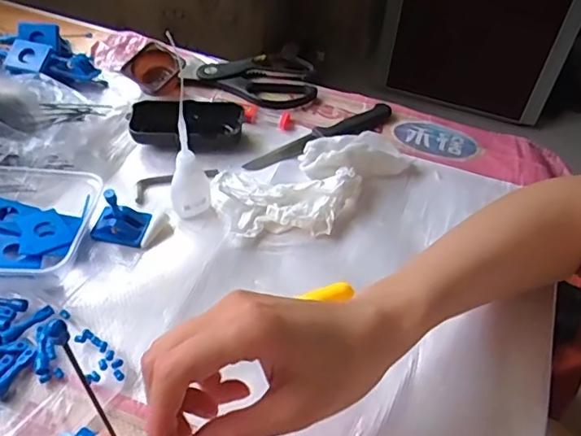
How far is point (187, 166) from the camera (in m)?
0.418
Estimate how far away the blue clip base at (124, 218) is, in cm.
45.1
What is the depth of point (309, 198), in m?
0.473
